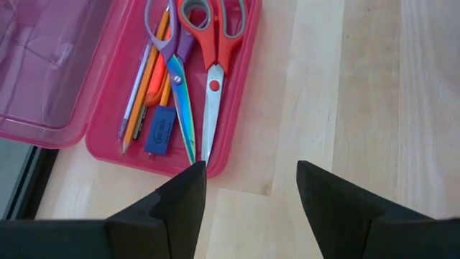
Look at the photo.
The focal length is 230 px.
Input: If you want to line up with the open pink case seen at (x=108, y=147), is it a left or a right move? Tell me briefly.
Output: My answer: left.
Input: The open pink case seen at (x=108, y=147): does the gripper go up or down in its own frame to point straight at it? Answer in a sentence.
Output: Move down.
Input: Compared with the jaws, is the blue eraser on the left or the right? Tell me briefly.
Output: Left, no doubt.
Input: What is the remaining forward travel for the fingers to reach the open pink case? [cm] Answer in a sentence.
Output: It's 11.1 cm.
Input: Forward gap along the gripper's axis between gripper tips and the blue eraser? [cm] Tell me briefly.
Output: Still 11.9 cm.
